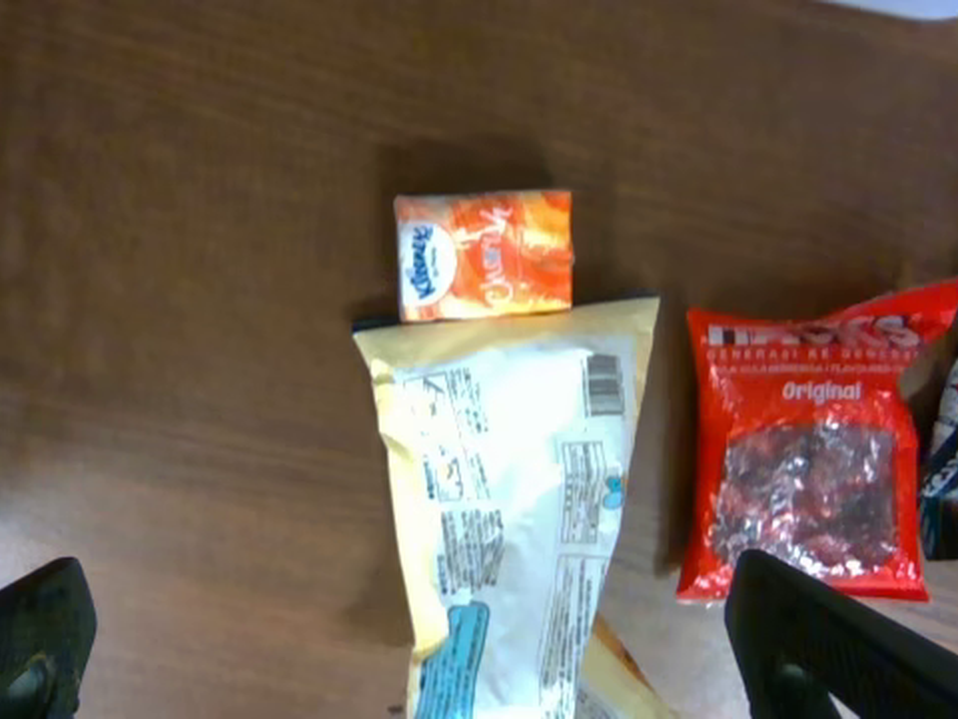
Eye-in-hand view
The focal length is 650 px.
If you traced a finger across the picture starting from its left side, would it hit the glossy foil snack pouch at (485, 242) after the packet at (805, 442)? Answer: no
Suppose the packet at (805, 442) stays put and the glossy foil snack pouch gets nudged away from it. Seen from the camera, does the glossy foil snack pouch slide right or left? Answer: left
